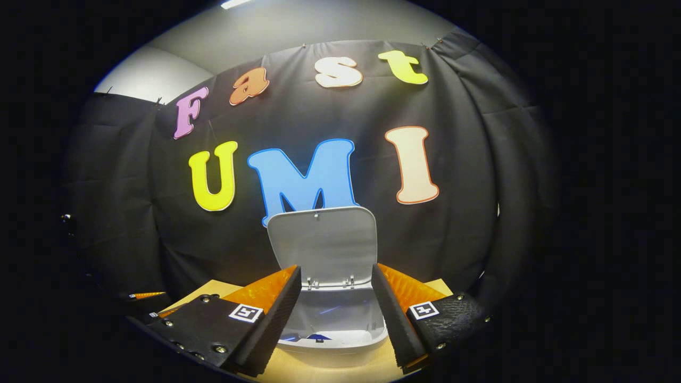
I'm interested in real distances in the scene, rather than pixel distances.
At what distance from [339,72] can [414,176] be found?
21.25 inches

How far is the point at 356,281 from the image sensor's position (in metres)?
0.289

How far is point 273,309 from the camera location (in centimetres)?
7.4

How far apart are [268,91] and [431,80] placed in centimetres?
69.7

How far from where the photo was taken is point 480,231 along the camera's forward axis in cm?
52.1

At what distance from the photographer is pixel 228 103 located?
503 millimetres

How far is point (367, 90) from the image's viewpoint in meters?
0.506

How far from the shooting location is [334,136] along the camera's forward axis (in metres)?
0.513

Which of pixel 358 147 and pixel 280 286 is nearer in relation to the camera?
pixel 280 286

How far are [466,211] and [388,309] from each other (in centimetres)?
64.8

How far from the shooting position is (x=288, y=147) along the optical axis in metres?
0.514

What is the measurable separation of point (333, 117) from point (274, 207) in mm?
383

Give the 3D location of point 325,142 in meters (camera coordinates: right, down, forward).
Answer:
(-0.037, -0.188, 0.509)

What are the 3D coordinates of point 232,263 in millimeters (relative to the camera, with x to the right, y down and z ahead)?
(-433, 315, 552)

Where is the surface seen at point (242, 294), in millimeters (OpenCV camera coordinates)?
(-65, 77, 84)

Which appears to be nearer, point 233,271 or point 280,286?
point 280,286

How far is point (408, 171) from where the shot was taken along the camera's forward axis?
0.524m

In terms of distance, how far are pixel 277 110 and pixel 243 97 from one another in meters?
0.204

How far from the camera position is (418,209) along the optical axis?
1.757 ft

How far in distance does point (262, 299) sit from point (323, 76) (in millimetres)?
730
